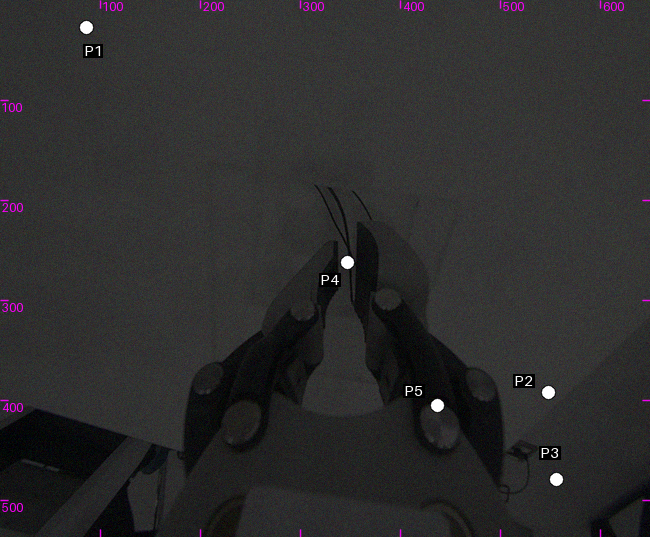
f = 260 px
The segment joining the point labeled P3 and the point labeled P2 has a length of 1702 mm.
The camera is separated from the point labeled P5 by 59 mm.
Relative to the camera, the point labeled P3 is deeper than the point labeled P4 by 1120 mm.
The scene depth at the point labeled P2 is 177 mm.
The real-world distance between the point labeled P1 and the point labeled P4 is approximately 159 mm.
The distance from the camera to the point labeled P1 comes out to 109 mm.
